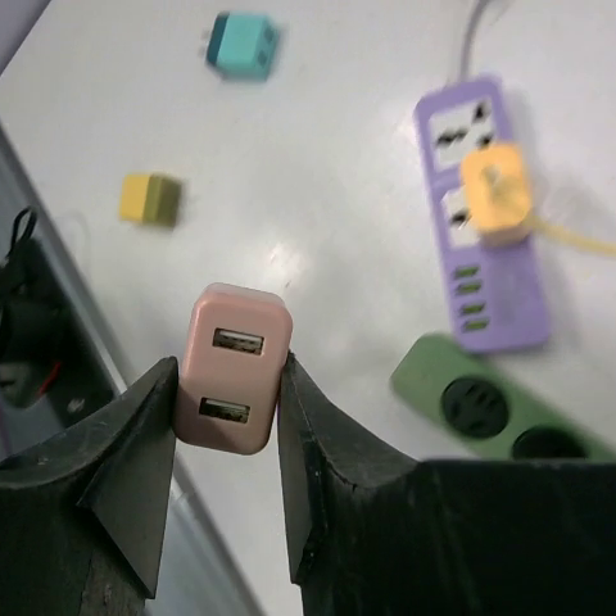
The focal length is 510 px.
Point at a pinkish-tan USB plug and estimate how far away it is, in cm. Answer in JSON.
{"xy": [232, 362], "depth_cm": 12.5}
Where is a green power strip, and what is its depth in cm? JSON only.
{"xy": [498, 420], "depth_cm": 28.0}
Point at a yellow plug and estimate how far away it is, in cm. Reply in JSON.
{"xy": [493, 172], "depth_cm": 24.7}
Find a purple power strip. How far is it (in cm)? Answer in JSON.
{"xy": [498, 311], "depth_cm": 28.2}
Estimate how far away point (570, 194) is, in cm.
29.3
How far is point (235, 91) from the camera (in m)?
0.409
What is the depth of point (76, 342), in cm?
47.2
